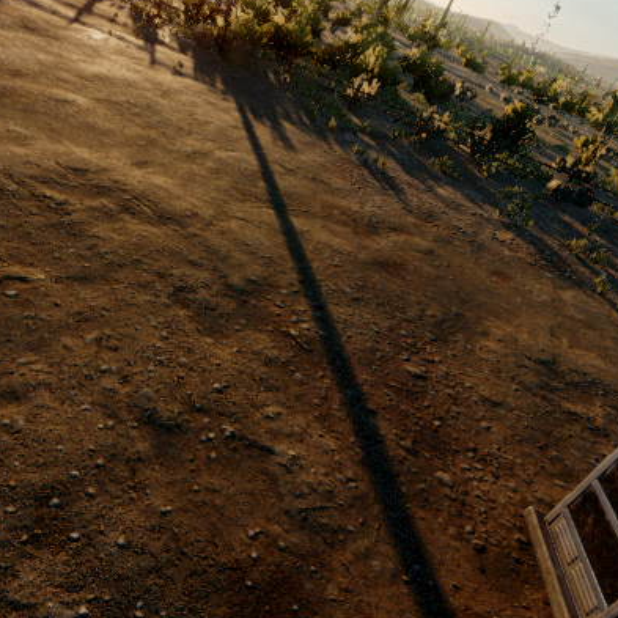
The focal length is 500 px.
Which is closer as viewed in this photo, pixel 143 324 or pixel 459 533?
pixel 459 533

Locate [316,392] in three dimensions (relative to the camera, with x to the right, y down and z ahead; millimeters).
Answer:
(54, 821, 5148)

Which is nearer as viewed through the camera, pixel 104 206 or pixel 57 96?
pixel 104 206

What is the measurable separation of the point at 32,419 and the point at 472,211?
11.3 m

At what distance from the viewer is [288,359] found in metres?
5.37

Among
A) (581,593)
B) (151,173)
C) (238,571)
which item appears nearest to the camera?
(238,571)

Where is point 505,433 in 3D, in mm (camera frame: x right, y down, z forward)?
(2116, 1336, 5850)

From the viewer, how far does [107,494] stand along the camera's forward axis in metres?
3.43

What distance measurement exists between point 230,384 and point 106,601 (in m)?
2.08

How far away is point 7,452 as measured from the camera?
3.35 meters

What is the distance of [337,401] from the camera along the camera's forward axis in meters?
5.13

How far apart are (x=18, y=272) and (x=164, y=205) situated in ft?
8.42

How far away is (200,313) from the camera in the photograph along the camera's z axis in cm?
538

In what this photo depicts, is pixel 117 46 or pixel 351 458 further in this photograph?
pixel 117 46

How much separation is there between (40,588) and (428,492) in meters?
3.18

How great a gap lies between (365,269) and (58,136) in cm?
520

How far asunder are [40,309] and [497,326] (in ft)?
21.1

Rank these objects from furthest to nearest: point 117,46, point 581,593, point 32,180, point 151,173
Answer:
point 117,46, point 151,173, point 32,180, point 581,593

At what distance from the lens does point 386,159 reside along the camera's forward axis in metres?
12.8

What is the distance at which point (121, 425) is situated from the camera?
3895 millimetres

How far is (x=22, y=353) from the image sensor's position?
13.3 ft

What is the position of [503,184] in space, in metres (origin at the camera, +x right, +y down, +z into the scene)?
(6.20, -4.07, 16.71)

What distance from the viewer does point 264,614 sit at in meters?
3.31
